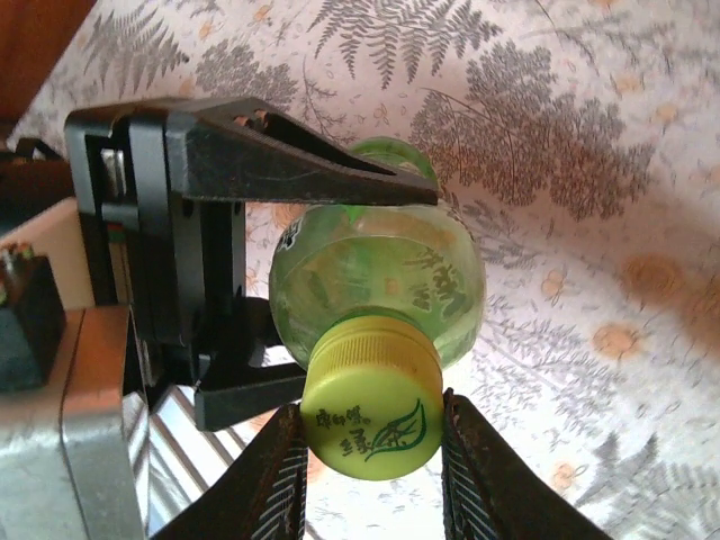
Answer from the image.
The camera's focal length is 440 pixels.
Prompt: which way does the bottle move in the image to get to the yellow-green cap @ <371, 407>, up or down?
[A] up
[B] down
Response: [B]

Prompt: Would the fingertips end up beyond the bottle if the gripper moved forward exactly 1cm?
[A] Yes
[B] No
Response: [B]

